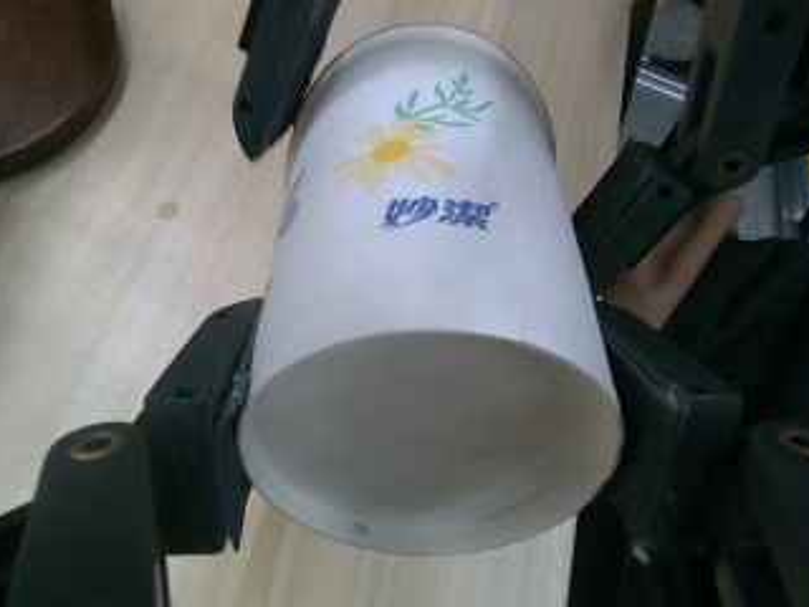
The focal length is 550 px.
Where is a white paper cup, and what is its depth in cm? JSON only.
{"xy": [428, 438], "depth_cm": 6.9}
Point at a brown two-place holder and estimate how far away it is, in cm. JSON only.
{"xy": [24, 54], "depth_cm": 16.7}
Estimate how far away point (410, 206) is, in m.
0.068
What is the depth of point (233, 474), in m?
0.073
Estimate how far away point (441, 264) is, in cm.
6.2
